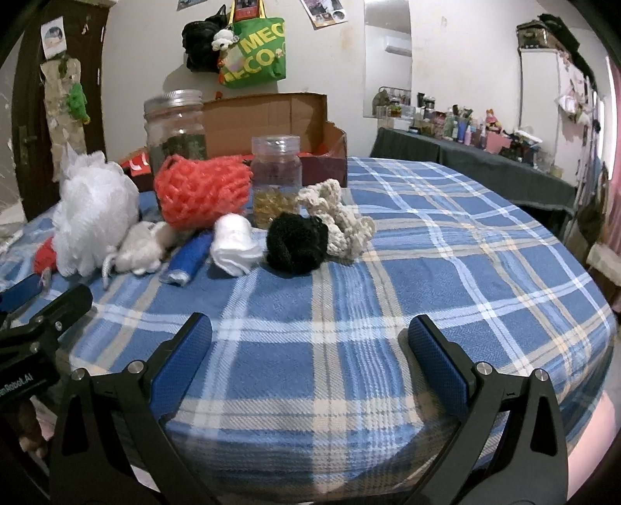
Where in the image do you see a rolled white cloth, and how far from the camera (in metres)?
[235,243], 0.144 metres

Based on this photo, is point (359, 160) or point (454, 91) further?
point (454, 91)

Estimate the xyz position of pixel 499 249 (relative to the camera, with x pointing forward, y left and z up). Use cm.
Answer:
(16.8, -17.5, -0.2)

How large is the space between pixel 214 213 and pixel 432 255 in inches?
6.54

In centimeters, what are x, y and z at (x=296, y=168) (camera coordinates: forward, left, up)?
(19.1, 1.0, 6.6)

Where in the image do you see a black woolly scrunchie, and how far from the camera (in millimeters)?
[297, 247], 145 millimeters

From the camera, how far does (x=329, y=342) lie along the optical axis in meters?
0.107

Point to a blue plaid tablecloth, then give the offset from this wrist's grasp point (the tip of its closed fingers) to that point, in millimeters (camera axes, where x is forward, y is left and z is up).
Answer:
(446, 272), offset (21, -97, 19)

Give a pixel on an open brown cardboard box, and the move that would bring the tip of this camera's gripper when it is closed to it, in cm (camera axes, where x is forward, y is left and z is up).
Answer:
(272, 121), offset (34.2, 8.0, 31.6)

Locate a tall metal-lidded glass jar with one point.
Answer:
(175, 128)

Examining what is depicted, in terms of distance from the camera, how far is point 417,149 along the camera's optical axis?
0.821 meters

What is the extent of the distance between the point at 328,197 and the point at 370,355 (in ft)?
0.408

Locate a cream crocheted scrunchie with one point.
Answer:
(338, 222)

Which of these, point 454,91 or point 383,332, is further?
point 454,91

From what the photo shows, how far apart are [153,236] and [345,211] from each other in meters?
0.155

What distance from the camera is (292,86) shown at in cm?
110.3

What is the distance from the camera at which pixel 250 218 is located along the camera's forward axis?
22.3 centimetres

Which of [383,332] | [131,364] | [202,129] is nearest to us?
[131,364]

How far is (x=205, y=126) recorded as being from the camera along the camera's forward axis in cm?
46.4

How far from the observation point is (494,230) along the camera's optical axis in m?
0.195

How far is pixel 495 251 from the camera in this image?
0.548 ft

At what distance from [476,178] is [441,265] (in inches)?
31.98

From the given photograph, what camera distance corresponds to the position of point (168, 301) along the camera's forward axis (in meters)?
0.127
